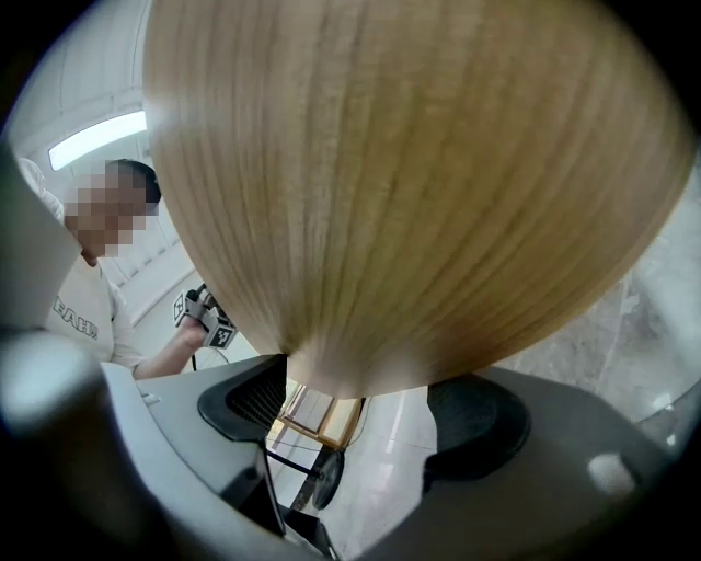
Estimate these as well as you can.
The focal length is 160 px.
[request] Camera-to-spot at (427, 203) range (centimetres)? Format: JSON
[reply] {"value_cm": 4.1}
